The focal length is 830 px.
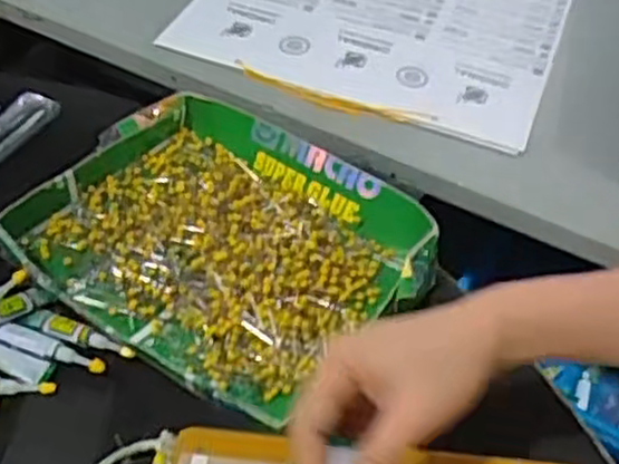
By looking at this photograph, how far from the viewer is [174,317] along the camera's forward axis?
21.91 inches

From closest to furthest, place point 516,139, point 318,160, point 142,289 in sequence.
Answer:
point 142,289, point 318,160, point 516,139

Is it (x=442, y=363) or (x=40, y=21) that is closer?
(x=442, y=363)

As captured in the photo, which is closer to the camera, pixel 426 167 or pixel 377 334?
pixel 377 334

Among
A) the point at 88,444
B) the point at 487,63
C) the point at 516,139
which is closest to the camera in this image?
the point at 88,444

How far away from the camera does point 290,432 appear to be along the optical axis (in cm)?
46.2

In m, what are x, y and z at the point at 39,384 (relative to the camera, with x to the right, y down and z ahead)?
(-0.168, 0.095, 0.515)

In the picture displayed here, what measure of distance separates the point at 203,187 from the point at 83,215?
9.1cm

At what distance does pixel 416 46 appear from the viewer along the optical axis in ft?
2.54

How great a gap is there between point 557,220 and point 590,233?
0.087ft

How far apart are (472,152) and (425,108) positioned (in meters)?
0.06

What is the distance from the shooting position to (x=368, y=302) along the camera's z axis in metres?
0.58

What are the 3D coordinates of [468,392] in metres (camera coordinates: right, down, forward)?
(0.076, 0.076, 0.396)

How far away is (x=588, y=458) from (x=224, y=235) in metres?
0.28

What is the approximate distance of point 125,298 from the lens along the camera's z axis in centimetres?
56.7

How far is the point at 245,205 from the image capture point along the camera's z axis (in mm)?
621

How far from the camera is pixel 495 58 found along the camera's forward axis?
2.554 ft

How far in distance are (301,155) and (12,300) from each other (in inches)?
9.24

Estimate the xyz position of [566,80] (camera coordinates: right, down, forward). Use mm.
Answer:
(232, -136, 750)

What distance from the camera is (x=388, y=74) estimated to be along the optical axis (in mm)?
744

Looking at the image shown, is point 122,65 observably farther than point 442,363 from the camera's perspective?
Yes

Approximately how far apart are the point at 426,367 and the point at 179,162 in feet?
1.09

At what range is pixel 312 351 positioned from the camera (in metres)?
0.54
